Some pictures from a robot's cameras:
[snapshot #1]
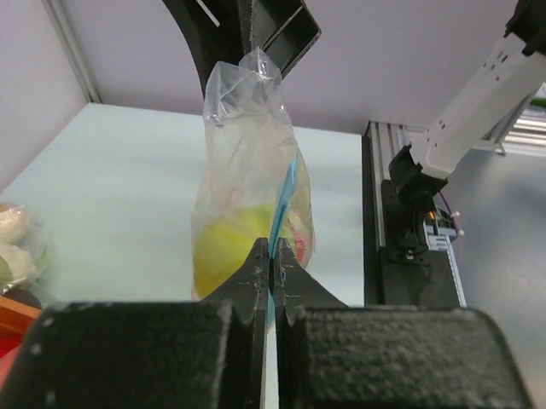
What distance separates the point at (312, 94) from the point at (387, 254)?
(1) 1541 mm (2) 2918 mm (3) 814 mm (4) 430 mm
(4)
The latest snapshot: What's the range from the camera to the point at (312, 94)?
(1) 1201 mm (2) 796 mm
(2)
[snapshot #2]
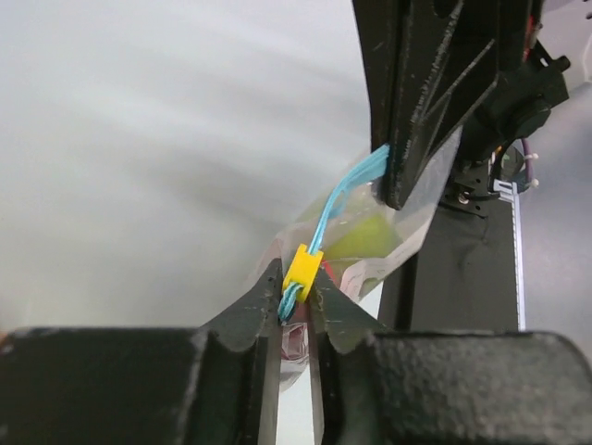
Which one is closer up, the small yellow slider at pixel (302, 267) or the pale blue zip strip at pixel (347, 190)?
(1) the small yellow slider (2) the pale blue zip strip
(1)
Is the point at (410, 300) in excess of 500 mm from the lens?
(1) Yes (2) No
(2)
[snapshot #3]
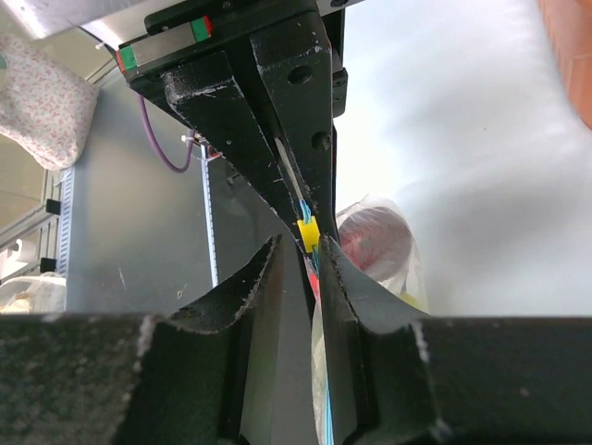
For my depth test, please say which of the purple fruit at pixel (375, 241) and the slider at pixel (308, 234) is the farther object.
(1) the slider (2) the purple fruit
(2)
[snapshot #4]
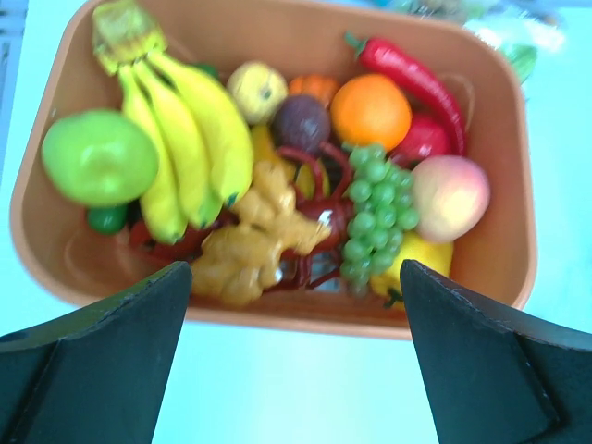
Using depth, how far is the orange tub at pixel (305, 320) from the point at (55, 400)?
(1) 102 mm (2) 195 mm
(2)
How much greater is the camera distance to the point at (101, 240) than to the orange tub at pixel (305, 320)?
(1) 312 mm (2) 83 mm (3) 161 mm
(2)
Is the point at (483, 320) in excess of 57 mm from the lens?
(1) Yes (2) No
(1)
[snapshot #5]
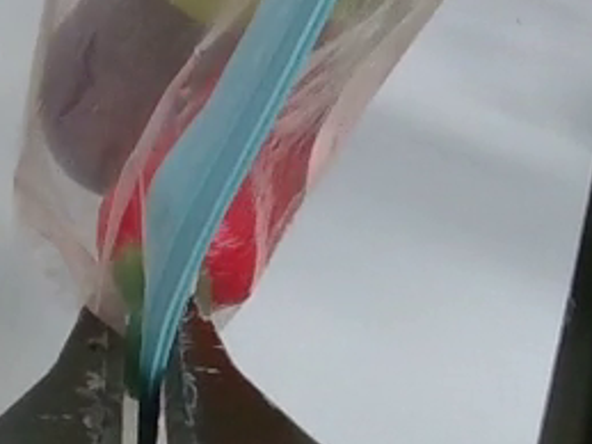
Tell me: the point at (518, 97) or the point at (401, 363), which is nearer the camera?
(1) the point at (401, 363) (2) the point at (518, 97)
(1)
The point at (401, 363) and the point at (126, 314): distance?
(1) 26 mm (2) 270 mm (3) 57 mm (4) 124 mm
(2)
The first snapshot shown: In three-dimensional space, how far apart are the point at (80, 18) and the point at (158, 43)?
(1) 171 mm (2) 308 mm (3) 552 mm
(1)
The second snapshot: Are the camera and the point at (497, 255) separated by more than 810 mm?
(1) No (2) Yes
(1)
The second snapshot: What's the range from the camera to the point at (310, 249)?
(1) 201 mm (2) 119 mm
(2)
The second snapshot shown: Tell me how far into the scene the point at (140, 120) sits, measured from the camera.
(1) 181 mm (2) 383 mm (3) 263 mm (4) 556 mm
(2)
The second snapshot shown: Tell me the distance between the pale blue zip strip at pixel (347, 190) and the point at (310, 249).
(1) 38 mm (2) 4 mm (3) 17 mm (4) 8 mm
(1)
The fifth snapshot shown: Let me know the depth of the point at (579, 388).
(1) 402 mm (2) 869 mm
(1)
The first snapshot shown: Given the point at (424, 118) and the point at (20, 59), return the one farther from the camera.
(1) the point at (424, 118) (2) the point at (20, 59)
(1)
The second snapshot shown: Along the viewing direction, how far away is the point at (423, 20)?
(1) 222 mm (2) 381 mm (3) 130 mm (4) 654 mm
(3)
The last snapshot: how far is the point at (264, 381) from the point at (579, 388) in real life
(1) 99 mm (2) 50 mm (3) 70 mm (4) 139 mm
(4)
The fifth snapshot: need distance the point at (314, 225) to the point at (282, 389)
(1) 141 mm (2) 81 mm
(2)
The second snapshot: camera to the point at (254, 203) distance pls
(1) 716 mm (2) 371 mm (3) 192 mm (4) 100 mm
(2)
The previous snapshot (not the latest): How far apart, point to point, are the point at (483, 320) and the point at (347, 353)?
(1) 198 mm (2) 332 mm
(2)
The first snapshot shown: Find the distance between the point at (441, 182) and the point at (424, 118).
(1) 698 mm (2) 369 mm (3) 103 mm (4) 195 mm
(2)
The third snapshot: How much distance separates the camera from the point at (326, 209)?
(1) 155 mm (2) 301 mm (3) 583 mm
(1)
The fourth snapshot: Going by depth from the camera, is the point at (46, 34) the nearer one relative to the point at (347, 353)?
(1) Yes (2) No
(2)
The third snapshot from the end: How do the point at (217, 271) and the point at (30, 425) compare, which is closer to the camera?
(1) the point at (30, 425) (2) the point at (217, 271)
(1)
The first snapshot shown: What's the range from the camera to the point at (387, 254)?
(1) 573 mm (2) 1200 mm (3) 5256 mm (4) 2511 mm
(1)
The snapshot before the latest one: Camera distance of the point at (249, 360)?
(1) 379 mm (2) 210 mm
(1)
